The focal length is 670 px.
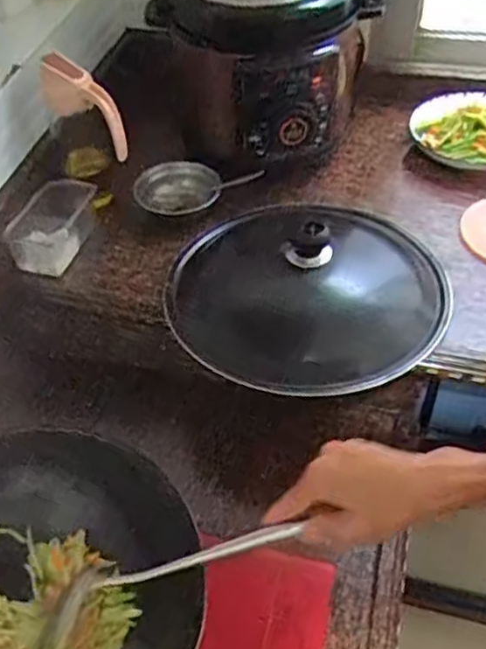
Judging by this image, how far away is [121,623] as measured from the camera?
0.619 m

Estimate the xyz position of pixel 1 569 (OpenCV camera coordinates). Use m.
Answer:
(-0.251, 0.255, 0.669)

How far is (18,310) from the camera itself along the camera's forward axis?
829 millimetres

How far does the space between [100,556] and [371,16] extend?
30.74 inches

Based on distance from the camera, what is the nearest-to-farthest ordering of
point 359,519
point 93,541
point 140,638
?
point 359,519 < point 140,638 < point 93,541

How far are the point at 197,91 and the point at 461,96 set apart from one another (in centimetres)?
40.2

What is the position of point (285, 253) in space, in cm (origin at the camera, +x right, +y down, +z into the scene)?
(5.0, -8.3, 81.2)

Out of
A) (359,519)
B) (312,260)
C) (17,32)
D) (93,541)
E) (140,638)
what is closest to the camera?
(359,519)

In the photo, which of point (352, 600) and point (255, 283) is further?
point (255, 283)

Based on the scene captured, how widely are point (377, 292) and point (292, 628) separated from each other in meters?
0.405

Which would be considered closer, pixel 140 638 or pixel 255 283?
pixel 140 638

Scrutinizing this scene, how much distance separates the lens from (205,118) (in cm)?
101.2

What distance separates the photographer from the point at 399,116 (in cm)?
107.0

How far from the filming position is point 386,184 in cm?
98.7

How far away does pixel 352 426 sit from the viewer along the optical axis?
2.875 feet

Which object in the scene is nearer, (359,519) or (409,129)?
(359,519)

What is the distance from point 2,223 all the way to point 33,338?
19.4 centimetres

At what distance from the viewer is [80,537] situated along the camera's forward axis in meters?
0.675

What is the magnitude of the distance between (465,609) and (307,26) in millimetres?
989

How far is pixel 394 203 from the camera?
96.0 cm

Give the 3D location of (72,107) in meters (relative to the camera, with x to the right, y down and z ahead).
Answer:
(-0.222, -0.280, 0.883)

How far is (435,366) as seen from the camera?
0.769m

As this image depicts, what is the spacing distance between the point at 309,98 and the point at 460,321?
35.2 centimetres
